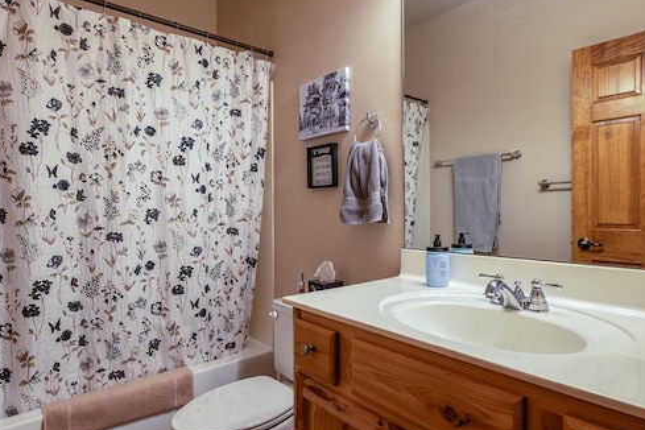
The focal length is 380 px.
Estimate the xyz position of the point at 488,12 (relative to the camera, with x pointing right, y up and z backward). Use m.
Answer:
(0.52, 0.63, -1.16)

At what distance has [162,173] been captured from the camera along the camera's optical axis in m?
1.81

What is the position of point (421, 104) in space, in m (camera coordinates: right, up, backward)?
(0.36, 0.39, -1.34)

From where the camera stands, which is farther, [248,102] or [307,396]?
[248,102]

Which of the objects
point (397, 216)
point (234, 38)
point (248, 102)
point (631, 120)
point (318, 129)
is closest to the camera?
point (631, 120)

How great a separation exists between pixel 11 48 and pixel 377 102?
54.1 inches

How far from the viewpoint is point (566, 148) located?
1.00 metres

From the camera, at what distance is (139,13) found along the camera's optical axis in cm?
174

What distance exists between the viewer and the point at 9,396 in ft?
5.05

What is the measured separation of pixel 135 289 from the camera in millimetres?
1756

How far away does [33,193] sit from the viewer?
1.53m

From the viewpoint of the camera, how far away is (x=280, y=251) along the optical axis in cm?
208

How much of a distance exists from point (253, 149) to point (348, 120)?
26.8 inches

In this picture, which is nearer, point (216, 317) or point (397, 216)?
point (397, 216)

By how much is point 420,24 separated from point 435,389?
1178 mm

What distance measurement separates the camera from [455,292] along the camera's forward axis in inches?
43.7

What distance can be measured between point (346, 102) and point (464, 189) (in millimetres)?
643

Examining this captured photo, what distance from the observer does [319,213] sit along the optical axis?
1.78 meters

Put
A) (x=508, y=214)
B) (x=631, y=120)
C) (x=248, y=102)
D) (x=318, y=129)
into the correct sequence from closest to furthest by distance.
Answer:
(x=631, y=120) < (x=508, y=214) < (x=318, y=129) < (x=248, y=102)

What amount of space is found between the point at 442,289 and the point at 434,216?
0.28 m

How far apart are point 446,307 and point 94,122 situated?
5.15 ft

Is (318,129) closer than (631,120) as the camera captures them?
No

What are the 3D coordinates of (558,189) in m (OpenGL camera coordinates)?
(0.65, 0.07, -1.01)
